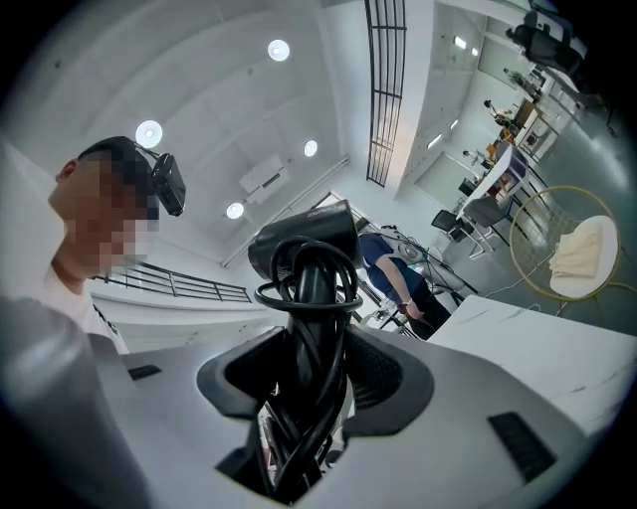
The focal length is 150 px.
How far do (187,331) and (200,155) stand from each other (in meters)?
4.15

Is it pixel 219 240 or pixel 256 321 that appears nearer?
pixel 256 321

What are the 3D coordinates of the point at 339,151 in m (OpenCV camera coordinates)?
(1.003, -4.060, 5.427)

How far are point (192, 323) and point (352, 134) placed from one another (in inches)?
257.87

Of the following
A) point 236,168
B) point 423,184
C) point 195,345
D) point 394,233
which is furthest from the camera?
point 423,184

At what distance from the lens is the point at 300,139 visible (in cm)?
432.1

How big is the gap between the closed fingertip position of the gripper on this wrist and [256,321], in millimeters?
4583

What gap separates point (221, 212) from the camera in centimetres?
447.7

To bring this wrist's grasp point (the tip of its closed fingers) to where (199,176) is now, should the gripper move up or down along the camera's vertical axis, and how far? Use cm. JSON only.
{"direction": "up", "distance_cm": 214.9}

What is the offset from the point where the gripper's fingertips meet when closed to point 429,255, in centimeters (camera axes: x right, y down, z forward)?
(91.5, -1.5, 92.3)

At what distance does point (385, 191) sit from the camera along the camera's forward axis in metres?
4.98

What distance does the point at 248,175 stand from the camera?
12.946 feet

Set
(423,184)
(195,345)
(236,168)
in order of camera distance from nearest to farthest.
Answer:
(195,345) < (236,168) < (423,184)

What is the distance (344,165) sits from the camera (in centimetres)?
570.9

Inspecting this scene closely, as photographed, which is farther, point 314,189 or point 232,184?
point 314,189

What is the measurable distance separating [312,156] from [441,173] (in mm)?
5223

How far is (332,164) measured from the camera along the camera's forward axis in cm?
563.1

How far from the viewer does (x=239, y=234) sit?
539.3 centimetres

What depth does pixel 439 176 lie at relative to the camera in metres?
4.58

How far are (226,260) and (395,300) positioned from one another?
17.946 ft

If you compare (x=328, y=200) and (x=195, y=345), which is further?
(x=328, y=200)

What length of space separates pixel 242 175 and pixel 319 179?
2.74 metres

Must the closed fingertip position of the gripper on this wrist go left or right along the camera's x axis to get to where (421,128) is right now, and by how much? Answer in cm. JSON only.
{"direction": "right", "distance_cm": 257.3}

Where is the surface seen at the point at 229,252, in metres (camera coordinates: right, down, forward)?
(-3.239, 0.030, 5.239)

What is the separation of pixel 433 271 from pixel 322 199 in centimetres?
542.0

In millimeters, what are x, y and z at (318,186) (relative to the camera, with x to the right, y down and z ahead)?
(148, -2563, 5659)

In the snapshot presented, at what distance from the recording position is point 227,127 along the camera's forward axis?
2.94 m
